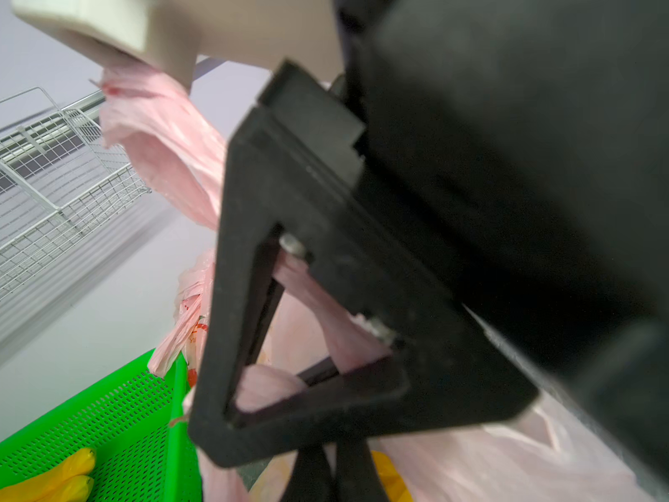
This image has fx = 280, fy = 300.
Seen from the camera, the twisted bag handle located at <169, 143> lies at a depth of 7.6 cm.
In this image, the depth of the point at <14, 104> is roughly 38.9 cm.
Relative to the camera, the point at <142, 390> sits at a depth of 41.4 cm.
